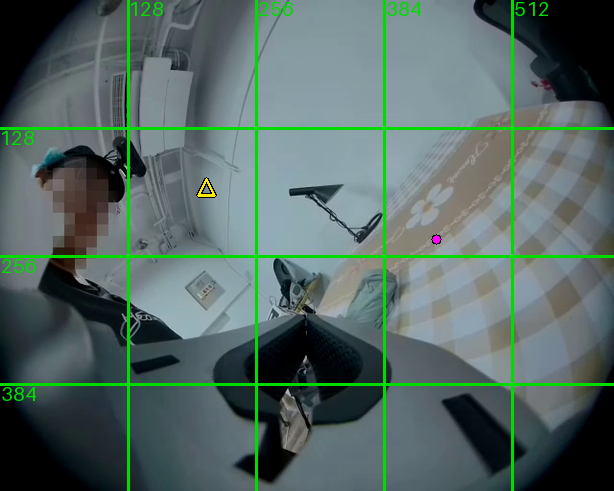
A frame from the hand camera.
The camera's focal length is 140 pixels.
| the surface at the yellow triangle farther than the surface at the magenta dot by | 1.401 metres |
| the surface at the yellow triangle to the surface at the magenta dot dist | 2.270 metres |
